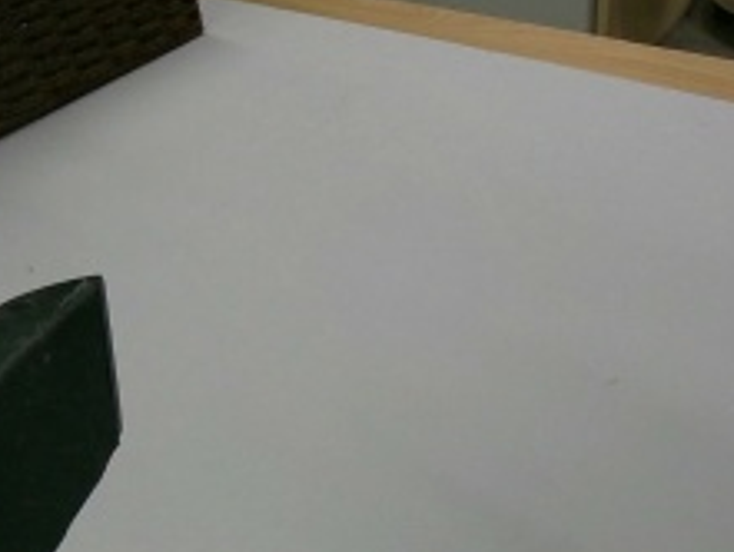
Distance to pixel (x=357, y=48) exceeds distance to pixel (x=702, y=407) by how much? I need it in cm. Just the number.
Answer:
26.3
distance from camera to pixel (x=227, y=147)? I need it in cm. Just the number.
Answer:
42.3
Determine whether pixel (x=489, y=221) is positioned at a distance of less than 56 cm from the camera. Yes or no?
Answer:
Yes
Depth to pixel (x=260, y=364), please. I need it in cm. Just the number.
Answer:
28.7
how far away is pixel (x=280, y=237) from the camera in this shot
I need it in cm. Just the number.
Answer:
34.9
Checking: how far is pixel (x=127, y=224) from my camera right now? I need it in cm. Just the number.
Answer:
37.5
